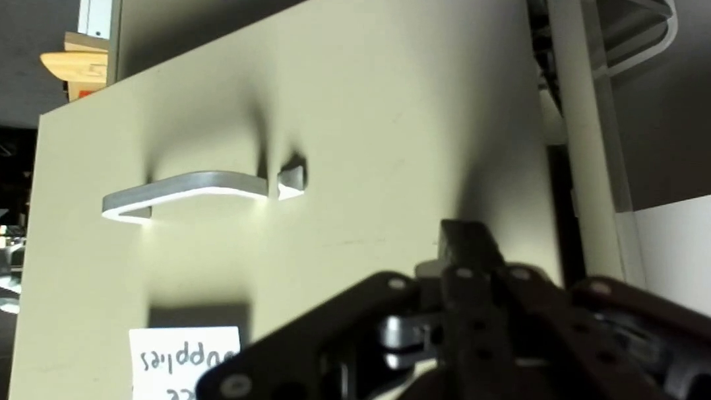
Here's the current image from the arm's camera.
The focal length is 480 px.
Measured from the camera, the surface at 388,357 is 12.2 centimeters away.
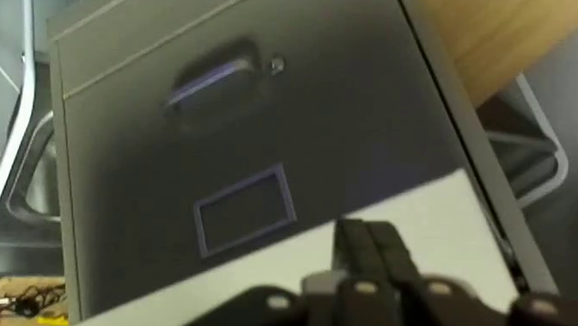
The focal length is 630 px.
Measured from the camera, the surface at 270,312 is 11.5 centimeters away.
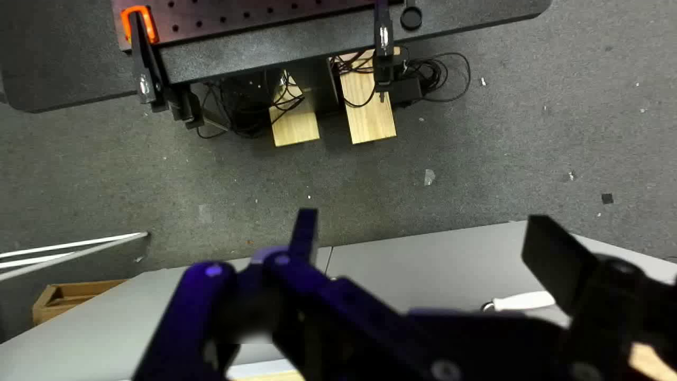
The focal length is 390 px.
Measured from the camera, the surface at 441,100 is 89.6 centimeters away.
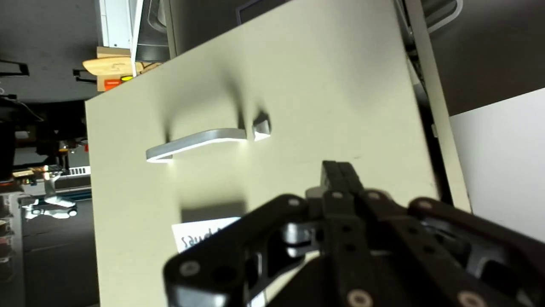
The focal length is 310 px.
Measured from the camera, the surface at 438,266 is 8.0 centimeters away.
